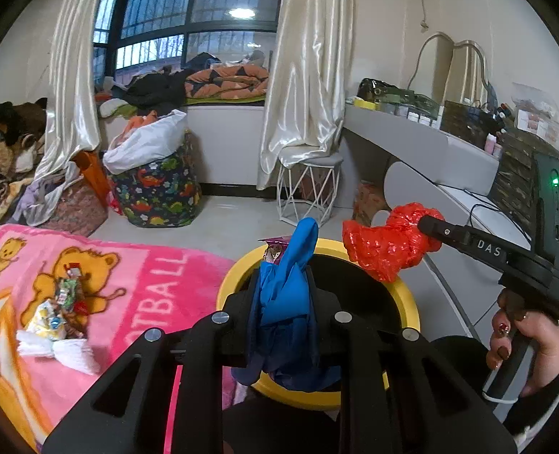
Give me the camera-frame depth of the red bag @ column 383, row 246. ~0.176m
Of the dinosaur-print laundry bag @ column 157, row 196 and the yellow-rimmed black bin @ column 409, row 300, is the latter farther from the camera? no
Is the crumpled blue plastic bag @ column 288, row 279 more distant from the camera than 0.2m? no
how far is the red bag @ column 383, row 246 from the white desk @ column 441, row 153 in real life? ~0.468m
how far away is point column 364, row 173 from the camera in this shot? ~1.395m
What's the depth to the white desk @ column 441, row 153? ~0.437m
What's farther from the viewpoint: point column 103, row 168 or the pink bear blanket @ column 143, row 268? point column 103, row 168
